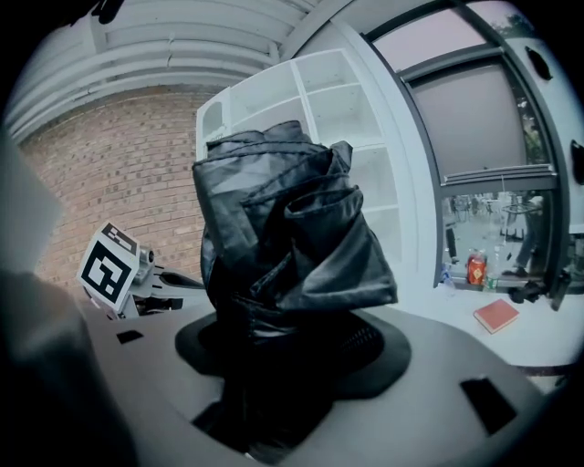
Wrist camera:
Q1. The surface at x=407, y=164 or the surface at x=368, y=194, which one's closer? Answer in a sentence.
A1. The surface at x=407, y=164 is nearer the lens.

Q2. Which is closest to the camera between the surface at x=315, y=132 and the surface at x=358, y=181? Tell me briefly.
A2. Should be the surface at x=315, y=132.

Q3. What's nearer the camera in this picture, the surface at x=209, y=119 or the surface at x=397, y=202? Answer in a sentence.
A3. The surface at x=397, y=202 is nearer the lens.

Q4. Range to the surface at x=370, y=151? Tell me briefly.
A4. Depth: 47.9 centimeters.

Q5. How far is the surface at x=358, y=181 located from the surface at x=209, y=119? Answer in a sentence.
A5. They're about 96.4 centimeters apart.

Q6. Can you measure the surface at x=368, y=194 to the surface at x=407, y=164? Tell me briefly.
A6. 25.1 centimeters or so.

